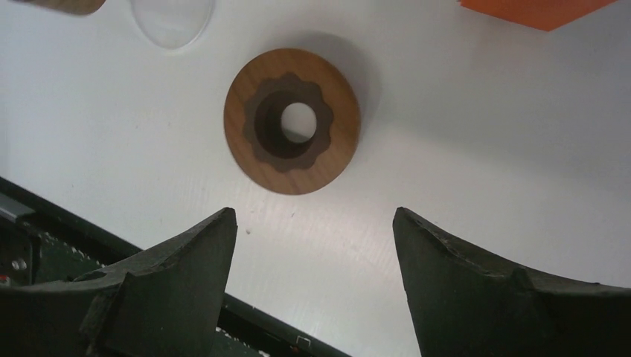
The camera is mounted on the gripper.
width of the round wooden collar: 9.8 cm
